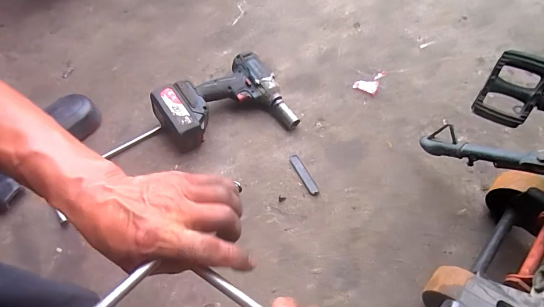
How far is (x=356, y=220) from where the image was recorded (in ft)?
1.85

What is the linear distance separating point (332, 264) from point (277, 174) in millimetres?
189

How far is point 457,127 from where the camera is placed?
68.4cm

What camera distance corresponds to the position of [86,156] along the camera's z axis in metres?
0.29

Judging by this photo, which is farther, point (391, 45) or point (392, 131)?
point (391, 45)

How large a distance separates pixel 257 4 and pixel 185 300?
2.773ft

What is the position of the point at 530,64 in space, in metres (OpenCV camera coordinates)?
(0.307, -0.105, 0.384)

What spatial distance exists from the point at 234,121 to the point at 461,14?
69.5 cm

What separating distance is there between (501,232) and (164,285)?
20.84 inches

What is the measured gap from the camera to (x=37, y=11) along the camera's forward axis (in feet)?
3.13

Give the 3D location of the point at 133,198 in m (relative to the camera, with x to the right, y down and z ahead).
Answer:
(-0.111, 0.036, 0.259)

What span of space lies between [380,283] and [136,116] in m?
0.56

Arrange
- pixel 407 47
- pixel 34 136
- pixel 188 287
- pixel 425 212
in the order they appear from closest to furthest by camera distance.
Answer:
pixel 34 136, pixel 188 287, pixel 425 212, pixel 407 47

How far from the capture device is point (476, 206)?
59.2 cm

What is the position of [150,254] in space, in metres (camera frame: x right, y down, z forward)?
(-0.090, 0.074, 0.237)

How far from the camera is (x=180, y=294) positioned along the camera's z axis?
48.5 cm

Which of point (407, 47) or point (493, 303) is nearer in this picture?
point (493, 303)

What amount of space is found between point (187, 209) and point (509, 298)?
262mm

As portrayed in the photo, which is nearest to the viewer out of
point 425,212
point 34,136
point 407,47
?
point 34,136

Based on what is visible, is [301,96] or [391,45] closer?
[301,96]

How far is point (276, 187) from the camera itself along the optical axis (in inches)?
23.53

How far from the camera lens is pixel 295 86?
29.97 inches

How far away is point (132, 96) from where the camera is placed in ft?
2.38
